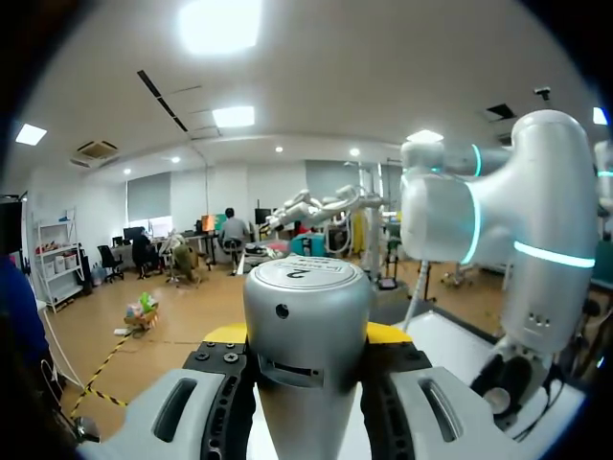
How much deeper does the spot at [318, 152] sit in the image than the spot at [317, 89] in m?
2.45
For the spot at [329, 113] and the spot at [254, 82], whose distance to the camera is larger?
spot at [329, 113]
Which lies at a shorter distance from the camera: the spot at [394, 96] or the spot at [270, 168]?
spot at [394, 96]
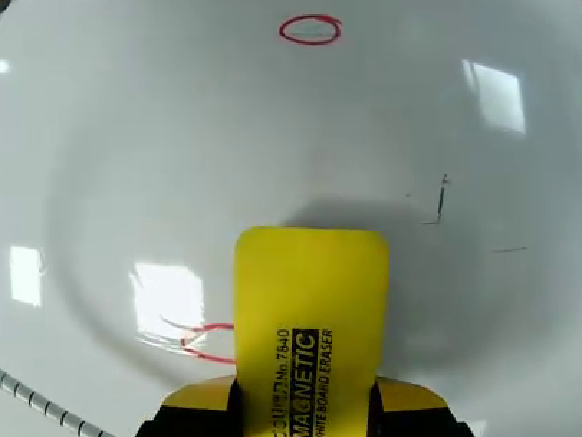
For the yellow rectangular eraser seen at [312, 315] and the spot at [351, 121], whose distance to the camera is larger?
spot at [351, 121]
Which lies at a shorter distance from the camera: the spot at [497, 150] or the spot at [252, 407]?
spot at [252, 407]
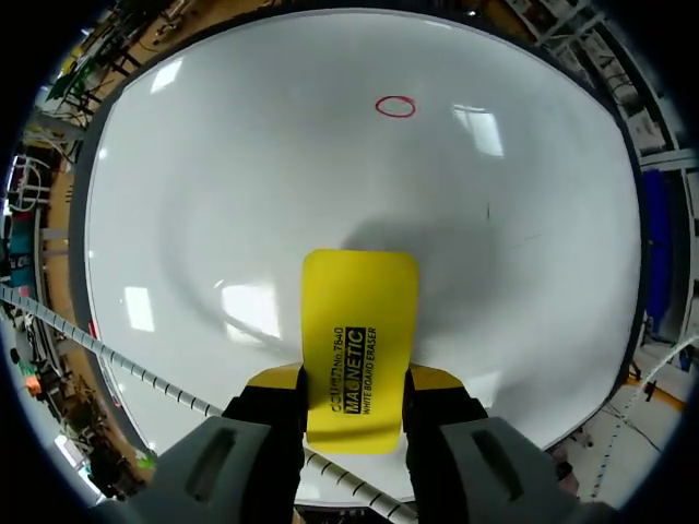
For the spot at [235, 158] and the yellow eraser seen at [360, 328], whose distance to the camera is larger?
spot at [235, 158]
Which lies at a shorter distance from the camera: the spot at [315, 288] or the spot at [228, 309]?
spot at [315, 288]
